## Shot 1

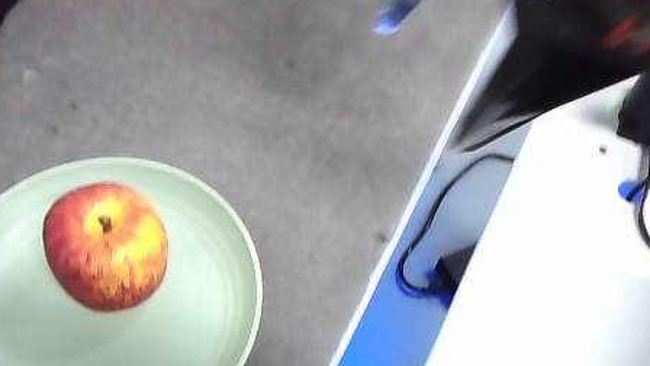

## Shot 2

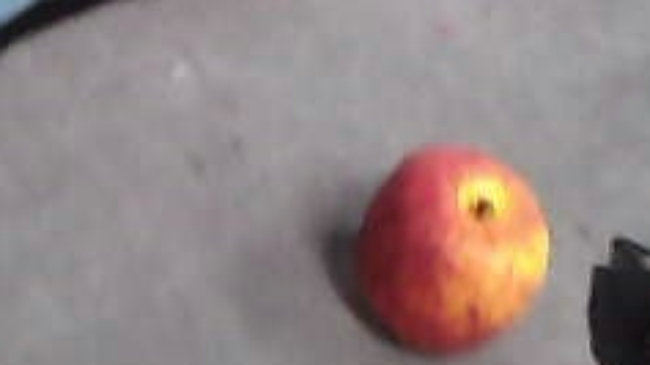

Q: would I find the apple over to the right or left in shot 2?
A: Right
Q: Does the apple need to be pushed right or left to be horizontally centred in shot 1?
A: Right
